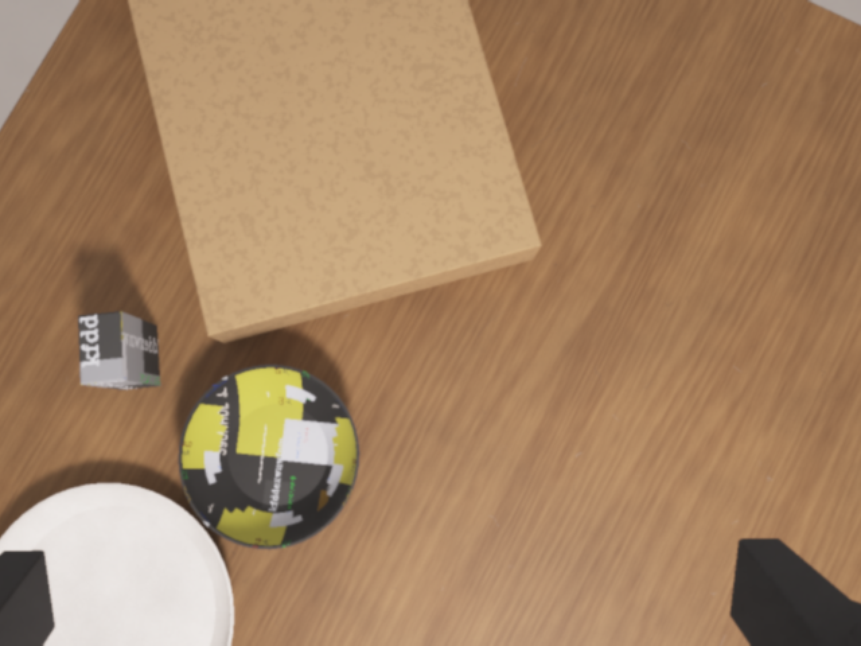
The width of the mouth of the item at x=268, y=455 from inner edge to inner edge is 88 mm.
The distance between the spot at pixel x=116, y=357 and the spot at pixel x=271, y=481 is 103 mm.
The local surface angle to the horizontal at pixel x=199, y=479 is 56 degrees.
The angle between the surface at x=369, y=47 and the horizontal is 0 degrees.
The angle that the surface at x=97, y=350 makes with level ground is 0 degrees.
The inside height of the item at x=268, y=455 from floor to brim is 25 mm.
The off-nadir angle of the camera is 8 degrees.
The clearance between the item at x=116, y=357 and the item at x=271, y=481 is 30 mm.
